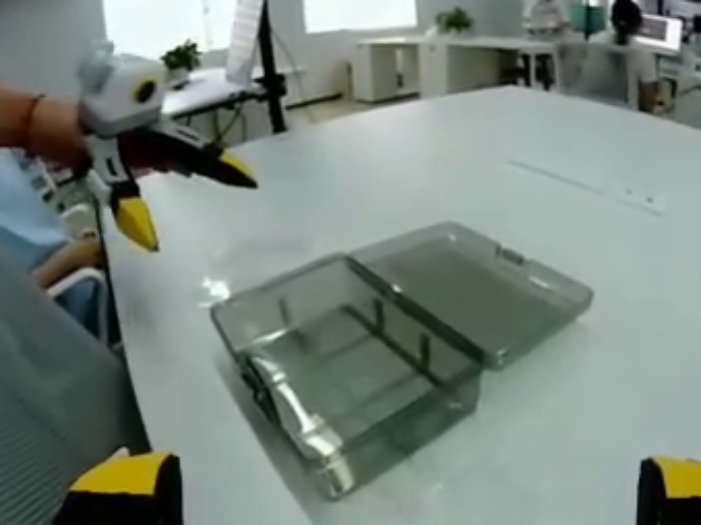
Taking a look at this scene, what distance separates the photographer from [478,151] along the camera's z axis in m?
0.681

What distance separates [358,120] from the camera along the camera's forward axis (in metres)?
0.950

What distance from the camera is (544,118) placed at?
0.861 m

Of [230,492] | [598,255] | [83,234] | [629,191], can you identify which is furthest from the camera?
[83,234]

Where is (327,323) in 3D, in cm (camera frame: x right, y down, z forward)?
(-1.9, 4.8, 34.5)

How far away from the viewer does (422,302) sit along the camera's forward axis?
31.1 centimetres

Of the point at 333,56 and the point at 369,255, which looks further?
the point at 333,56

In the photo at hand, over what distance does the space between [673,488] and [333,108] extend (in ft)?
16.502

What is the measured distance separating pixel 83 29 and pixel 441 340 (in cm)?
524.9

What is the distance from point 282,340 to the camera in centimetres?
33.4

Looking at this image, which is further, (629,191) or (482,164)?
(482,164)

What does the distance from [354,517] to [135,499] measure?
0.157 m

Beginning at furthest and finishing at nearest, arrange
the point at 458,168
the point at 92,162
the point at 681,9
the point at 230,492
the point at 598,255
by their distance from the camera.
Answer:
the point at 681,9
the point at 458,168
the point at 598,255
the point at 92,162
the point at 230,492

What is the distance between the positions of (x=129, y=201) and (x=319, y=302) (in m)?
0.170

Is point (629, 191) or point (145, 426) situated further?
point (629, 191)

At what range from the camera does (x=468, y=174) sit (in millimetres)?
596

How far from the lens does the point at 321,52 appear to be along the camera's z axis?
498.7 cm

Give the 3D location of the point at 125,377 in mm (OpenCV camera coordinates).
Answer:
(-195, 95, 329)

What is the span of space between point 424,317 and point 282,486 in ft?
0.452

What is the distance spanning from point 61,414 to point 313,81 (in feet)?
17.731

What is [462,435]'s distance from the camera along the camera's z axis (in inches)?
9.37

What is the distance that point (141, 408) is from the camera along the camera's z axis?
11.24 inches

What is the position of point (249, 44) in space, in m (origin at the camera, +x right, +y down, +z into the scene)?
(-0.247, -0.498, 0.903)
